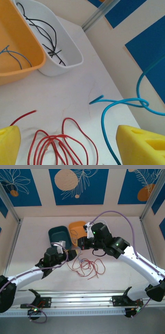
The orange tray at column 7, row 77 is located 164 mm from the end effector's fingertips.
